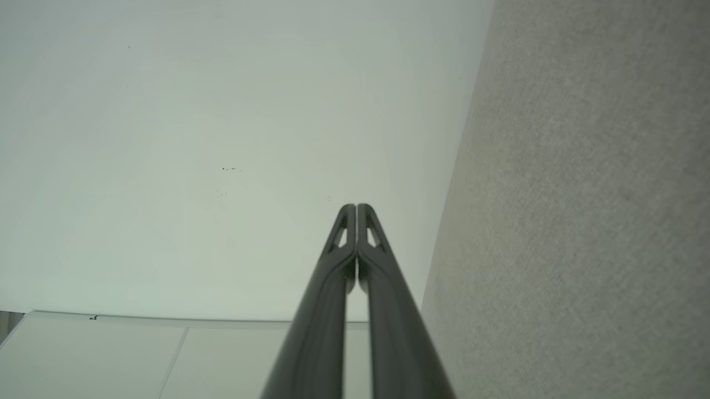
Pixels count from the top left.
Determine whether the point at <129, 46> or the point at <582, 324> is closer to the camera. Tell me briefly.

the point at <582, 324>

In the actual world, the point at <582, 324> is how far from the point at <108, 300>? A rough figure will do. Tell me briefly.

Estimated: 1.50 m.

i need the depth for the point at <120, 37>
A rough figure will do. Tell me briefly.

0.53 m or so.

Can you tell me which is farther away, the point at <108, 300> or the point at <608, 199>? Tell me briefly.

The more distant is the point at <108, 300>.

